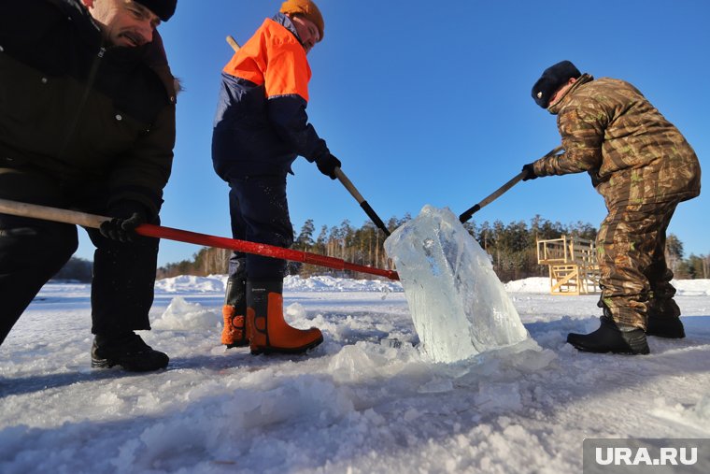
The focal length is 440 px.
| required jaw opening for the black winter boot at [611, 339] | 0.12 metres |
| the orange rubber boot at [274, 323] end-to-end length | 0.32 metres |
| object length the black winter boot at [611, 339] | 0.29 metres |
